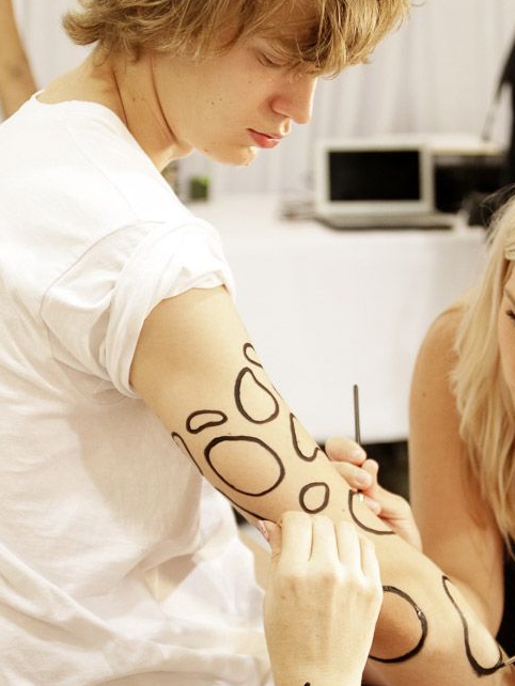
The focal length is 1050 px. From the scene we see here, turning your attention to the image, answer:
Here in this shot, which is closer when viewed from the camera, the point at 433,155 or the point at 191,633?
the point at 191,633

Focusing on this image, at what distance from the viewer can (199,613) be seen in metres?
1.02

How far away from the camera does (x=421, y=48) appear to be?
4.15 m

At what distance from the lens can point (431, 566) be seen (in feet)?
3.36

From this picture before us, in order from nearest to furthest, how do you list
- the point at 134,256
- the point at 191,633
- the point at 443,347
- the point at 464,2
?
the point at 134,256 → the point at 191,633 → the point at 443,347 → the point at 464,2

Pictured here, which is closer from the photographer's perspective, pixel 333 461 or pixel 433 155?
pixel 333 461

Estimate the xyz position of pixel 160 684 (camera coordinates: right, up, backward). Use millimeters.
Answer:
(-90, -317, -980)

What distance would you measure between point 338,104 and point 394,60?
0.28m

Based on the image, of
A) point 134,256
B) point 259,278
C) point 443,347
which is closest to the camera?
point 134,256

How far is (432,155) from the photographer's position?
9.87ft

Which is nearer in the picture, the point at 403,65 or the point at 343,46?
the point at 343,46

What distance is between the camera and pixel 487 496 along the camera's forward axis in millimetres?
1304

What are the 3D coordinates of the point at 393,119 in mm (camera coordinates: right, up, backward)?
(548, 900, -4183)

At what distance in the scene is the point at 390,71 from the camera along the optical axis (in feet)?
13.5

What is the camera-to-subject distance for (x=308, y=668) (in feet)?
2.50

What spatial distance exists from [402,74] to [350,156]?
4.45 ft

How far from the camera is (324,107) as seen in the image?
4.12 meters

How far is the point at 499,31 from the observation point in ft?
13.7

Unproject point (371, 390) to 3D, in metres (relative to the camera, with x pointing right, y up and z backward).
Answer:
(0.32, -0.13, -2.90)

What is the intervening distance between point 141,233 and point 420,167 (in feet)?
7.33

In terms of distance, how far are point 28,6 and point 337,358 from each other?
196 centimetres

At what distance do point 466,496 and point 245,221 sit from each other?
189cm

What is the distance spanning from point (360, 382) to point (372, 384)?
0.11ft
